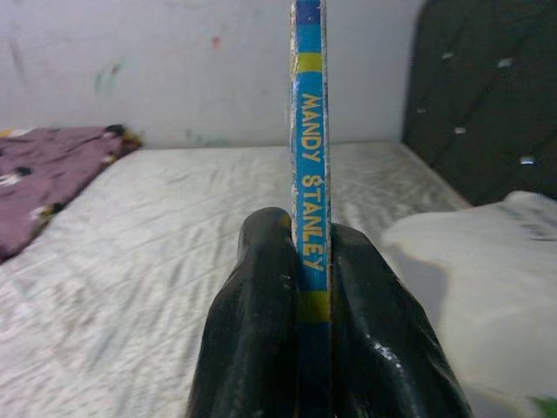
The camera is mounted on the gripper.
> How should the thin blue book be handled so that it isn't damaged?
Grip it firmly but gently by the spine so the covers don't bend or tear.
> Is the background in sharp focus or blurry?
Blurry
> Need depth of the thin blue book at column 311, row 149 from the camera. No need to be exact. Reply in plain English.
0.08 m, roughly.
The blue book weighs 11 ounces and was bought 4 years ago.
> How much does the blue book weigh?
11 ounces
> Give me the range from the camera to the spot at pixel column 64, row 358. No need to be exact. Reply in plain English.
Looks like 0.52 m.
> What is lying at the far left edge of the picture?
A purple patterned cloth
